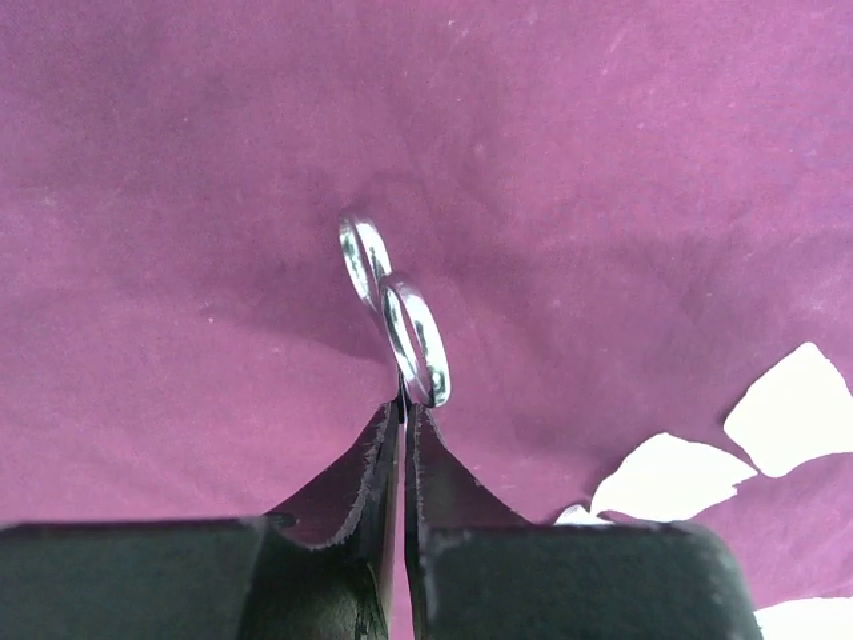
Robot, is the cloth at column 608, row 186 under 14 cm from your finger tips? Answer yes or no.

yes

